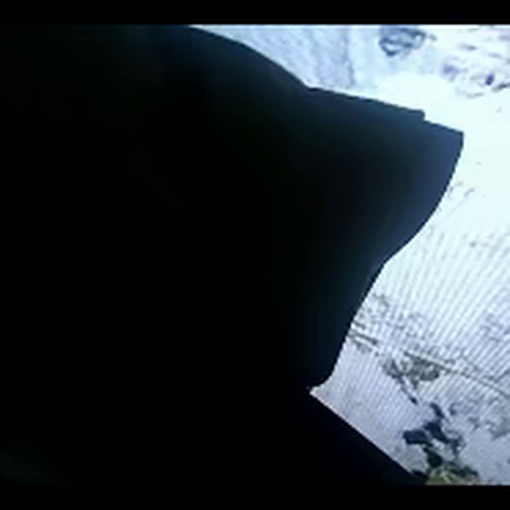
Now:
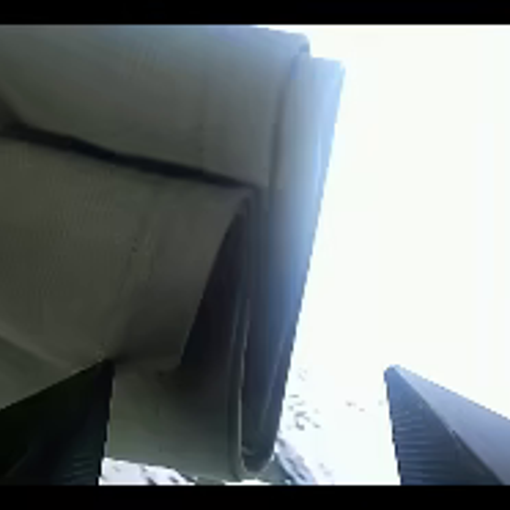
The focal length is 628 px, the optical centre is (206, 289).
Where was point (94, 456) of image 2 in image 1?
on the gripper
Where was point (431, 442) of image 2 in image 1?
on the gripper
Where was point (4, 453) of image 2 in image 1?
on the gripper
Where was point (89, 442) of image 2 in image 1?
on the gripper
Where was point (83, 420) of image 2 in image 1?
on the gripper
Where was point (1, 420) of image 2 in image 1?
on the gripper
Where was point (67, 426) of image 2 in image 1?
on the gripper
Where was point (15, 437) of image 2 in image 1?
on the gripper
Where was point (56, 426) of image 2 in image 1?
on the gripper
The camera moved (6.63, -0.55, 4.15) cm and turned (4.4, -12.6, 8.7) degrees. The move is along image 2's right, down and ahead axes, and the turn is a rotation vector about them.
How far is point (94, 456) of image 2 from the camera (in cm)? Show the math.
Same point in image 1: it moves with the camera, so can't triangulate
Depth by eye: about 15.3 cm
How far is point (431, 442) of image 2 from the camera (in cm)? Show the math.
Same point in image 1: it moves with the camera, so can't triangulate
Depth by eye: about 13.5 cm
